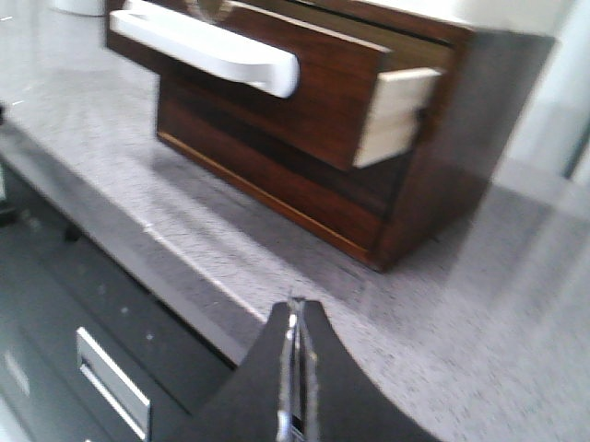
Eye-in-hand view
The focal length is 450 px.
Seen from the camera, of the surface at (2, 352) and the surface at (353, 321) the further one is the surface at (2, 352).
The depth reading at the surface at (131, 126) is 595mm.
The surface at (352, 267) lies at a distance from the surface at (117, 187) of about 246mm.
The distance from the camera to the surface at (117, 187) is 453mm.
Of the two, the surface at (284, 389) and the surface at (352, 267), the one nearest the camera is the surface at (284, 389).
